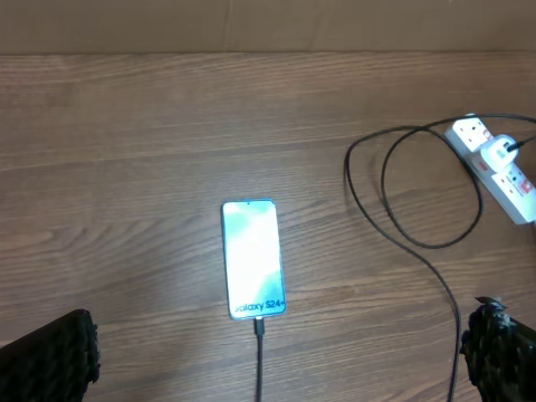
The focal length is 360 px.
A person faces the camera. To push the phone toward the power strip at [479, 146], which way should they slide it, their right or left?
Left.
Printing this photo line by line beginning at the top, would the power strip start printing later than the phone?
No.
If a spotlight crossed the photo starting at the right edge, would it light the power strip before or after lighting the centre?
Before.
